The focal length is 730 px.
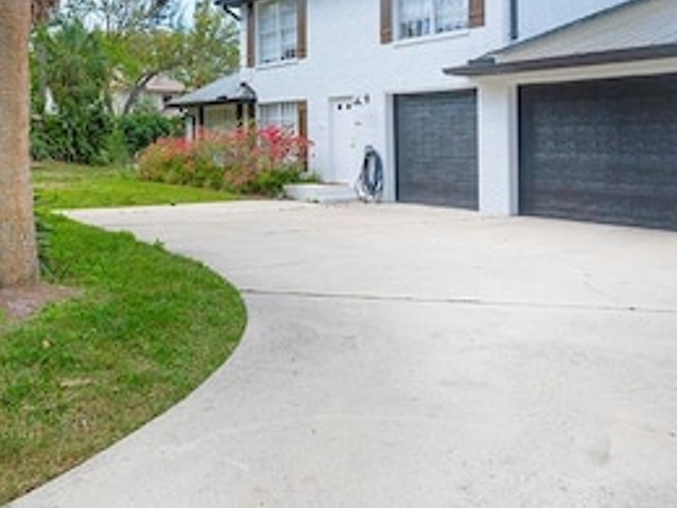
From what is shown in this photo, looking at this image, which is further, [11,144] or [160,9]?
[160,9]

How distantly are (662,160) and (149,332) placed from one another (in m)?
9.25

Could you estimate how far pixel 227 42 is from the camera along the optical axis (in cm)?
3783

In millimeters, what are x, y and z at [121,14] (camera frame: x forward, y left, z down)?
(34500, 10961, -12050)

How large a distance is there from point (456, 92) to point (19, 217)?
10.5 meters

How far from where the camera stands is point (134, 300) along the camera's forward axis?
18.7ft

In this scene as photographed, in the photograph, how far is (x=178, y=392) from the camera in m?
4.15

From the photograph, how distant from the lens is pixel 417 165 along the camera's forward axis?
1562cm

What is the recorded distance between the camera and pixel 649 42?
427 inches

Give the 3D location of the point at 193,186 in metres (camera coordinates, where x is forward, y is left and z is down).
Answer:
(18.38, 3.75, -1.78)

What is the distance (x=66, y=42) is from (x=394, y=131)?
19724mm

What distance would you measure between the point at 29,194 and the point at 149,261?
183 centimetres

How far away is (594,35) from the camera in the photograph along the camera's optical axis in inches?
491

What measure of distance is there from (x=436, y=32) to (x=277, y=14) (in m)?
5.81

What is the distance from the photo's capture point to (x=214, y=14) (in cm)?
3688

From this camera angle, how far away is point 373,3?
15699 mm

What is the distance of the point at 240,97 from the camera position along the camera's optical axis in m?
19.8

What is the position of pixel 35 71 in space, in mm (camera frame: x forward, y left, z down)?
(28526, 12669, -7590)

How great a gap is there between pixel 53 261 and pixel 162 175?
13.2m
